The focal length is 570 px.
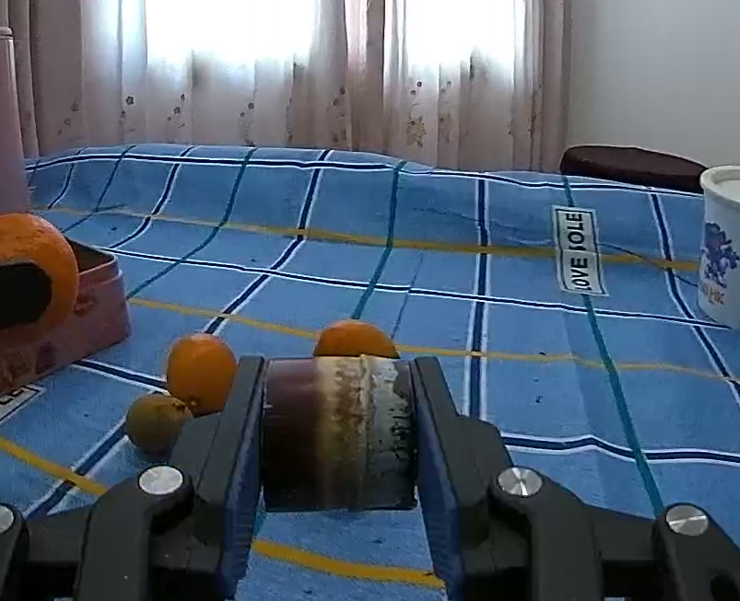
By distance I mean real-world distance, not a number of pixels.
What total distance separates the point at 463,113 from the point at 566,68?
697 mm

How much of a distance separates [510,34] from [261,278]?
6.694 feet

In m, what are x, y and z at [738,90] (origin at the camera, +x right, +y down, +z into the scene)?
(1.560, -0.809, 1.875)

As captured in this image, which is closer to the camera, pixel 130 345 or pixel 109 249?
pixel 130 345

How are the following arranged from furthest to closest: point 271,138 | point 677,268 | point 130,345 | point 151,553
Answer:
point 271,138
point 677,268
point 130,345
point 151,553

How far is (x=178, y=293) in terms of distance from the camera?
0.372 m

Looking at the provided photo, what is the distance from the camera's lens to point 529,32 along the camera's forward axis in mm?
2082

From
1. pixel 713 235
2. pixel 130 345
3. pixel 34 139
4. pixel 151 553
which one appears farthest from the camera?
pixel 34 139

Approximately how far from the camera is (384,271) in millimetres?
420

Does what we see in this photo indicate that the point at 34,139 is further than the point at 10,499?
Yes

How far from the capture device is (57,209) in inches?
21.49

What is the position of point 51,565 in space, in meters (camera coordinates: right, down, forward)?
(-0.044, 0.039, 0.065)

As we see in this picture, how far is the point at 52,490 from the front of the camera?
192 millimetres

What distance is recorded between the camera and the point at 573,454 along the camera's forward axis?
22.5 cm

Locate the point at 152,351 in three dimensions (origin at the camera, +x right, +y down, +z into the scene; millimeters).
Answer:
(-121, 31, 302)

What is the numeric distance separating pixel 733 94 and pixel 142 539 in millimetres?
2553

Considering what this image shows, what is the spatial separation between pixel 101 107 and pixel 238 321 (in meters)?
1.011

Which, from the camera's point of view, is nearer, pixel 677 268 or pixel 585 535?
pixel 585 535

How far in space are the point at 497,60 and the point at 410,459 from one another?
2216mm

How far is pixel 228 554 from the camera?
7.3 cm

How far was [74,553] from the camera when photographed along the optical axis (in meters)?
0.068

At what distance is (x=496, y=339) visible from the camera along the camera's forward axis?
0.326 m

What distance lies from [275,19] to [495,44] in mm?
1034
